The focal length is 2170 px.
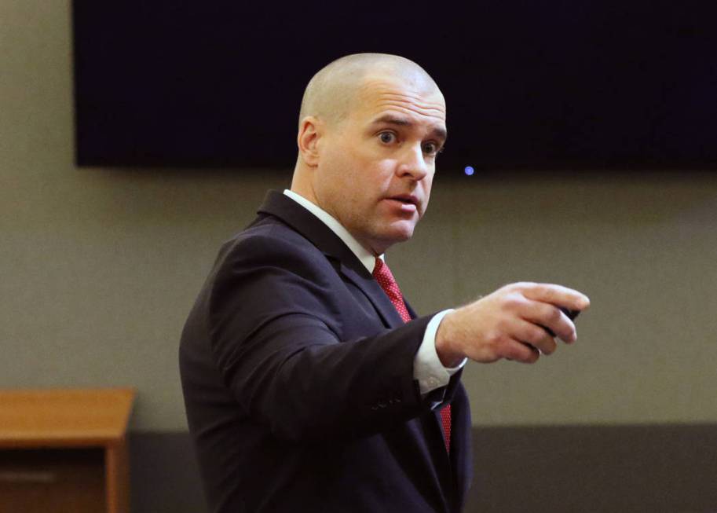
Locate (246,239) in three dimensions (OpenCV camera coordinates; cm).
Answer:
(-14, -2, 271)

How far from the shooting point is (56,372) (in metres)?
6.80

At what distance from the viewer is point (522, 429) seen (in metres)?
7.11

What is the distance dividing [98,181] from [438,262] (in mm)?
1126

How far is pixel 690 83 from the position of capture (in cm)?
693

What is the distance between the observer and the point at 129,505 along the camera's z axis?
687cm

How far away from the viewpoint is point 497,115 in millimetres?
6793

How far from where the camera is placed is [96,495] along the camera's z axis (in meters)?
6.07

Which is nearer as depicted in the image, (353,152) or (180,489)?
(353,152)

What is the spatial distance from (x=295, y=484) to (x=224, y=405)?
210 millimetres

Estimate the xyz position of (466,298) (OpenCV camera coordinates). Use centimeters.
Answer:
(35, 13, 700)

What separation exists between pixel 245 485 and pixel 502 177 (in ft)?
14.4

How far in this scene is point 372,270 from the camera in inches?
131

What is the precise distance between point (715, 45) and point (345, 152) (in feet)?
12.7

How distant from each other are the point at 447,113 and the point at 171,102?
848 mm

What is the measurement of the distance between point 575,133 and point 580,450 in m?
1.08

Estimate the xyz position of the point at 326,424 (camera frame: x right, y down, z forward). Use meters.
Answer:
(-0.03, 0.18, 2.33)

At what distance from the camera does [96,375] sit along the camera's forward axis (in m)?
6.84

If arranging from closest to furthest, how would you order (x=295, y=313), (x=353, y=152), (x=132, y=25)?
(x=295, y=313) < (x=353, y=152) < (x=132, y=25)

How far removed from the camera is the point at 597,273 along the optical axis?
7.14 m

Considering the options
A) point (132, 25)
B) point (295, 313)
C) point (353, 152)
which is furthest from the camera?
point (132, 25)

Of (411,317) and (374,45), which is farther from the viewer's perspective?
(374,45)

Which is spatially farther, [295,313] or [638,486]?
[638,486]
